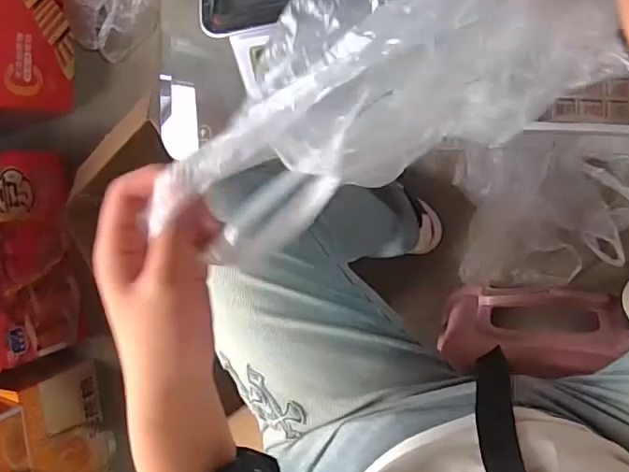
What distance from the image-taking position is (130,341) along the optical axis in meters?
0.301

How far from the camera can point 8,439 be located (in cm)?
93.6

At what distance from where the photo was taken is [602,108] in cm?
39.1

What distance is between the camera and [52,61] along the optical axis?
113.6 centimetres

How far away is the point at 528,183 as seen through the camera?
0.754 m

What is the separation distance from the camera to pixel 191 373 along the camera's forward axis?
1.042 feet

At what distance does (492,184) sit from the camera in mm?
763

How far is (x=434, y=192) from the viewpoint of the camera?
91.0cm

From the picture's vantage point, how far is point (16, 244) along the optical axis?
3.389 feet
